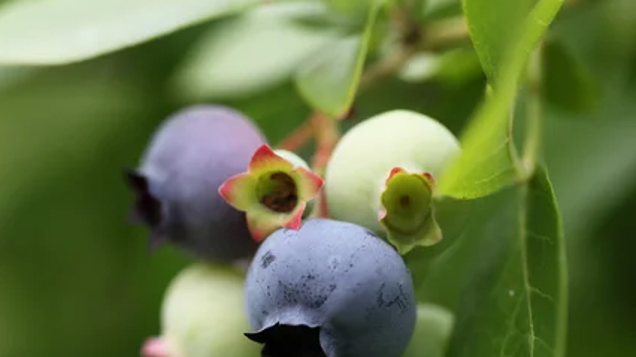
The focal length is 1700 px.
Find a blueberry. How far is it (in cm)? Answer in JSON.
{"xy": [329, 300], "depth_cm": 13.2}
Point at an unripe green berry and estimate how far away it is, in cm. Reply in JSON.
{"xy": [206, 339], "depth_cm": 14.9}
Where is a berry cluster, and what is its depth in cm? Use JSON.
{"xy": [299, 281], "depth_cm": 13.2}
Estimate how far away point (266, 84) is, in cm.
19.3
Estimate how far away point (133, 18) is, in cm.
15.8
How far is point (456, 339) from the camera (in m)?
0.15
